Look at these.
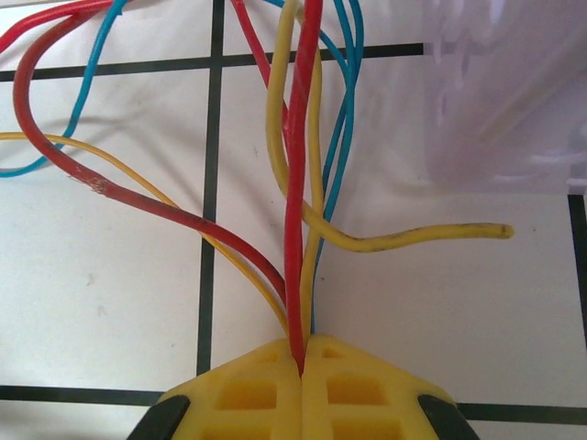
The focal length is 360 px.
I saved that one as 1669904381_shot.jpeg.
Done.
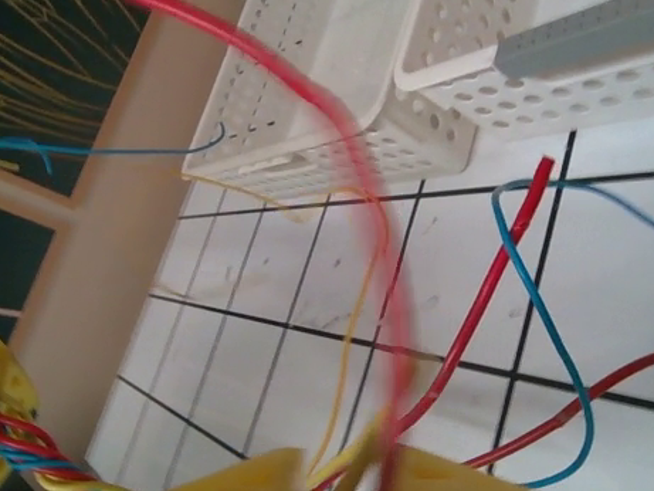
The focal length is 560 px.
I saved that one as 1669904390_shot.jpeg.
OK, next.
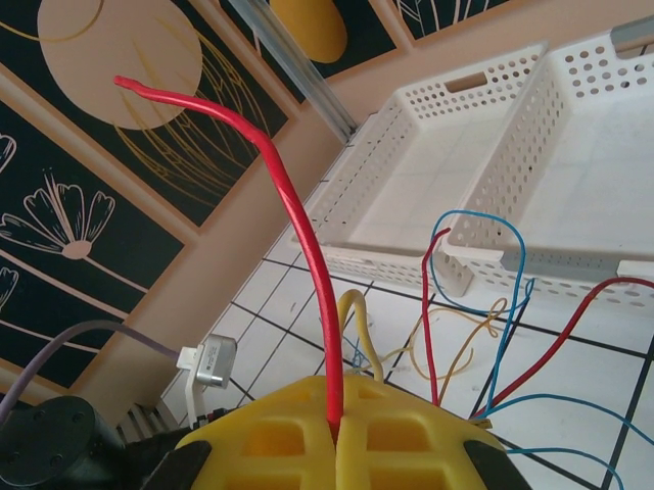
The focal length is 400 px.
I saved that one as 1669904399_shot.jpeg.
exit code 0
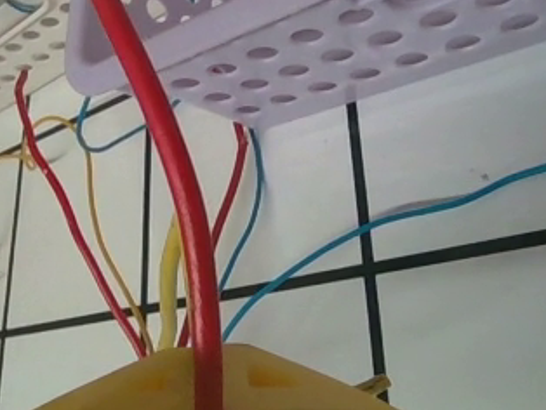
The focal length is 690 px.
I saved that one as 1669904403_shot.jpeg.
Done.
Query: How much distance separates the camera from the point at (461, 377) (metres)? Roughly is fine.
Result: 0.19
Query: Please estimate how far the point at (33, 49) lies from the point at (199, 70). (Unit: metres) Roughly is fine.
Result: 0.16
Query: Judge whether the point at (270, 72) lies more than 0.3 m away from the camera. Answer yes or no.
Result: no
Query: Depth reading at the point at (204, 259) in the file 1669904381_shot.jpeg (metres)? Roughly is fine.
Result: 0.10
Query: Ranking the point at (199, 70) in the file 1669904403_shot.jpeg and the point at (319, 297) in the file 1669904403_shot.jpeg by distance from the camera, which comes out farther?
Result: point at (319, 297) in the file 1669904403_shot.jpeg
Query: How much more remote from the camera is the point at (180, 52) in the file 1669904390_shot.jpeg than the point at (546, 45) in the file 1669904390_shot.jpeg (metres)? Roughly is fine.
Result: 0.57
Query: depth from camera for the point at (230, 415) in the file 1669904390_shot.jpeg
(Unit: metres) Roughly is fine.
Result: 0.43
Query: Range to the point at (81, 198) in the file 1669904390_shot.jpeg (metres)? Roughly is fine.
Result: 0.70
